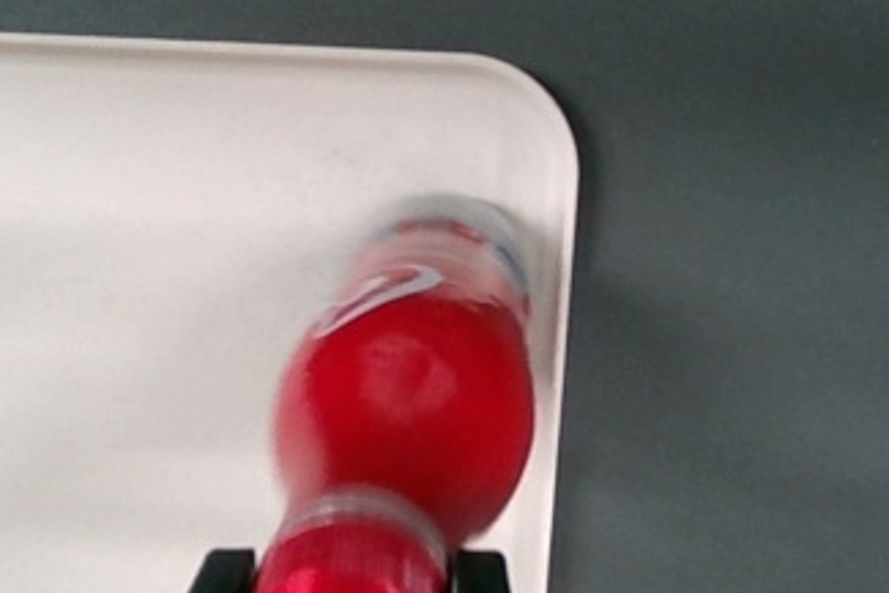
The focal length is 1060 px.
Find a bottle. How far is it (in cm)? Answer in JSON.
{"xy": [406, 405], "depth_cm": 17.4}
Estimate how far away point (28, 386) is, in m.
0.340
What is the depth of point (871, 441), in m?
0.310
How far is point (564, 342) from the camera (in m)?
0.318
